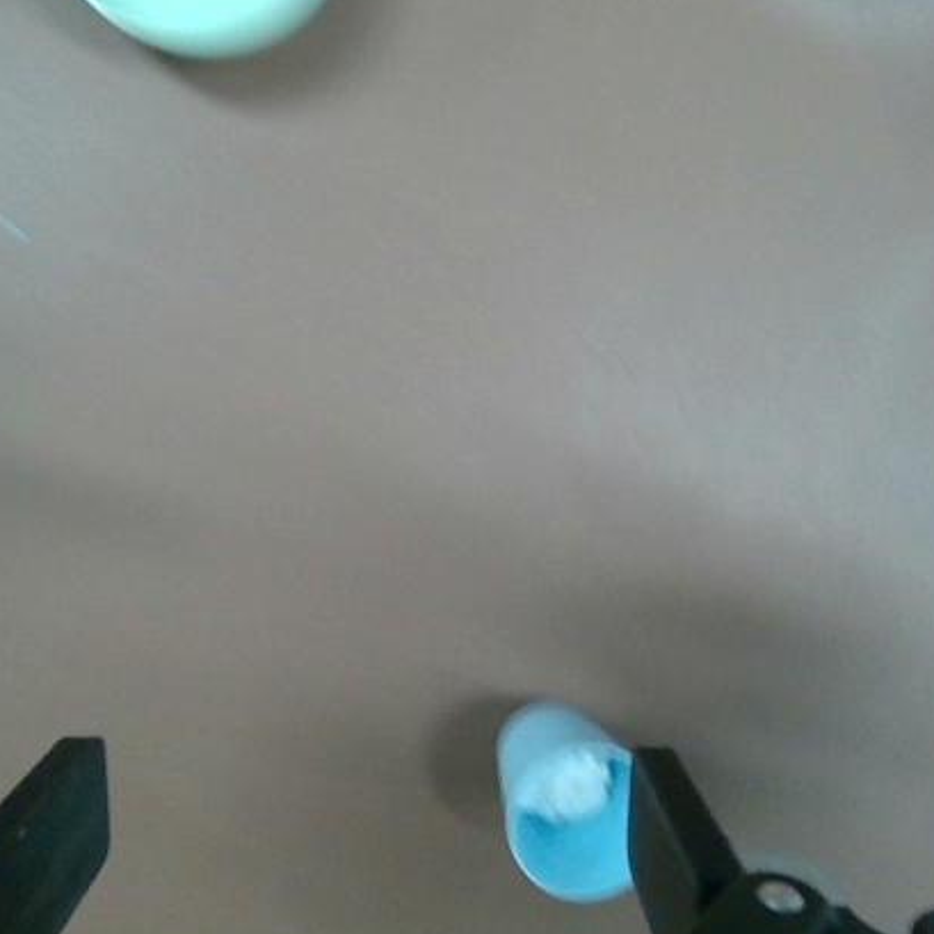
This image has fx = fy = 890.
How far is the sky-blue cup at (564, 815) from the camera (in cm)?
45.9
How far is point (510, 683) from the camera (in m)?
0.490
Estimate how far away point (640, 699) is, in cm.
49.9
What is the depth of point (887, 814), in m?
0.522
